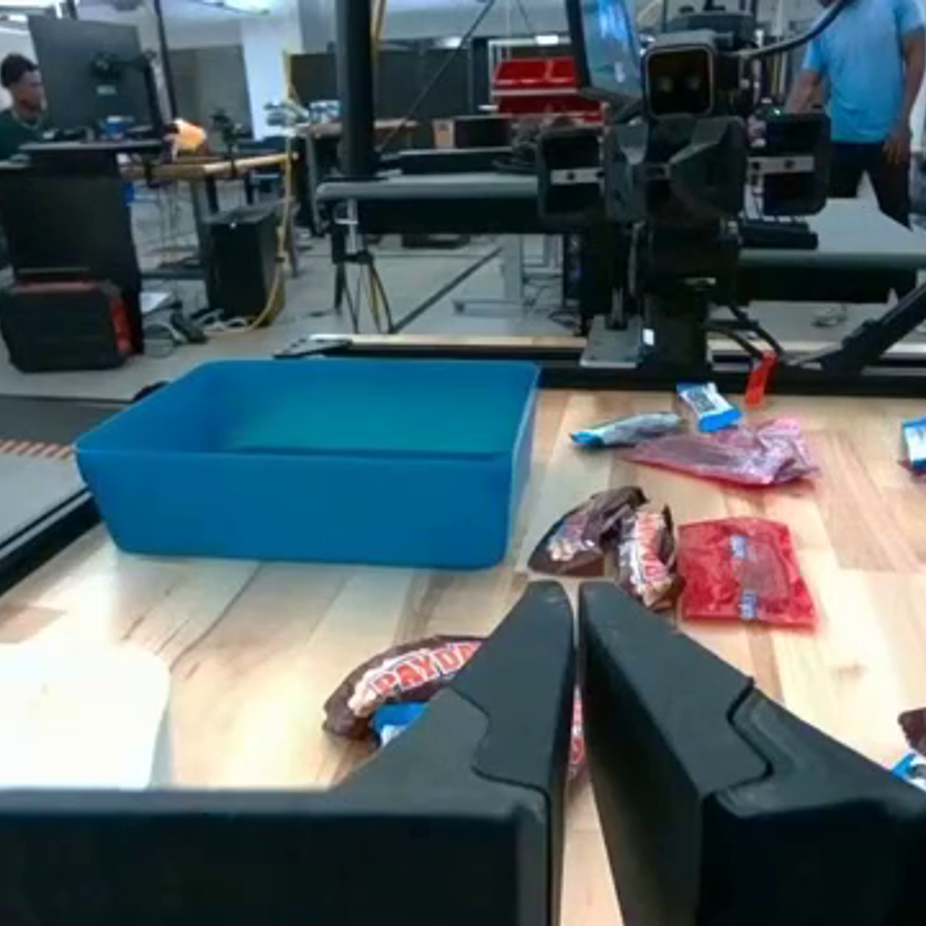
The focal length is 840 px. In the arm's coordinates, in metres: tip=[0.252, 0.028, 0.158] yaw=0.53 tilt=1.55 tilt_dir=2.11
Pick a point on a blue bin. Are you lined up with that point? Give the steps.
Blue bin: pixel (230, 461)
Spot straight below the gripper: below the image
Gap right in the image ≈ -0.158 m
Gap up in the image ≈ 0.320 m
Image right, in the arm's axes = (cos(yaw), sin(yaw)) = (cos(0.53), sin(0.53)) = (0.863, 0.506)
Image up, in the arm's axes = (-sin(yaw), cos(yaw)) = (-0.506, 0.863)
Move = gap right × image right + gap up × image up = -0.158 × (0.863, 0.506) + 0.320 × (-0.506, 0.863) = (-0.298, 0.196) m
Goal = tip + move = (0.252, 0.028) + (-0.298, 0.196) = (-0.046, 0.224) m
Distance to move = √((-0.298)² + 0.196²) = 0.357 m
Lined up (within 0.02 m)? 0.357 ≥ 0.02, so no
